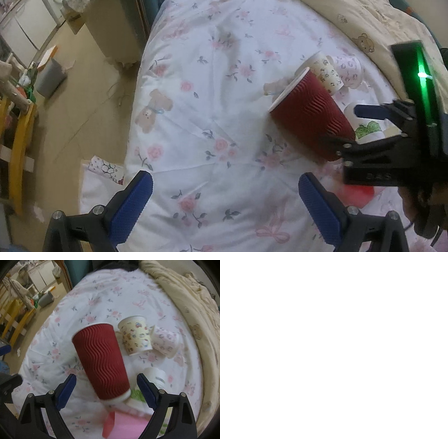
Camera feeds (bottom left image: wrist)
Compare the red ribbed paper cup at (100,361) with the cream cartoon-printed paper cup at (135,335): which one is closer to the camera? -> red ribbed paper cup
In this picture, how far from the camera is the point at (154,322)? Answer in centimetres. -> 22.1
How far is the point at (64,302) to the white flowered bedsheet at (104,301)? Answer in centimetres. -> 14.3
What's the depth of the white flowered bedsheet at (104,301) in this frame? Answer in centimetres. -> 24.2
